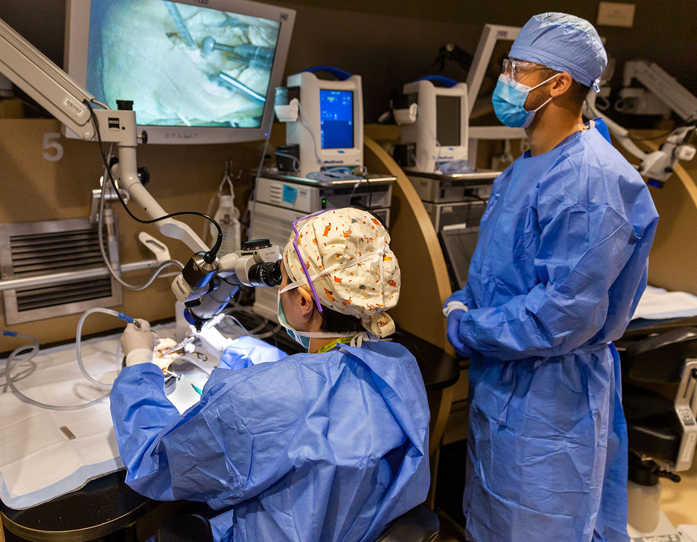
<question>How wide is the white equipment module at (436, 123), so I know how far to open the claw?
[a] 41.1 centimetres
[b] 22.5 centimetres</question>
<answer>[b] 22.5 centimetres</answer>
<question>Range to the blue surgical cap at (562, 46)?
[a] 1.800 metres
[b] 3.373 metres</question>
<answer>[a] 1.800 metres</answer>
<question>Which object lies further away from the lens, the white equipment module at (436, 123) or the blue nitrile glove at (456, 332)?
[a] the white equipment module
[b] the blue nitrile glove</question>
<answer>[a] the white equipment module</answer>
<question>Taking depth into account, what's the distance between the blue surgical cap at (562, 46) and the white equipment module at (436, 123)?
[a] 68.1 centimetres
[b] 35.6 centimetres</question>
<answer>[a] 68.1 centimetres</answer>
